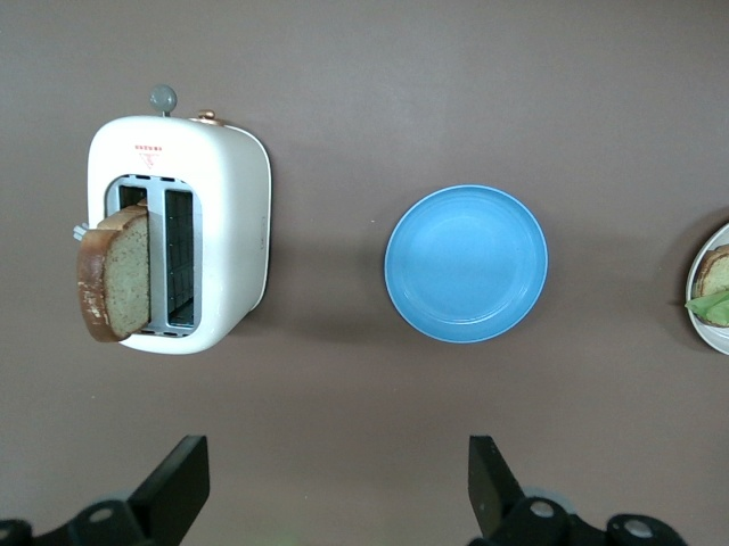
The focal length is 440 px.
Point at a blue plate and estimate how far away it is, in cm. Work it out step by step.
Position in the image: (465, 265)
Edges: (384, 263), (548, 263)
Span in pixels = 548 − 384 = 164 px
Actual span ≈ 19.9 cm
Depth = focal length × actual span / span in pixels = 440 × 19.9 / 164 = 53.4 cm
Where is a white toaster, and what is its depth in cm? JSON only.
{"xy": [235, 228], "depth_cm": 41.6}
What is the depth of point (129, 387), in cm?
62.0
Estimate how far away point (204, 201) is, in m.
0.390
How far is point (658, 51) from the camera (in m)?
0.495
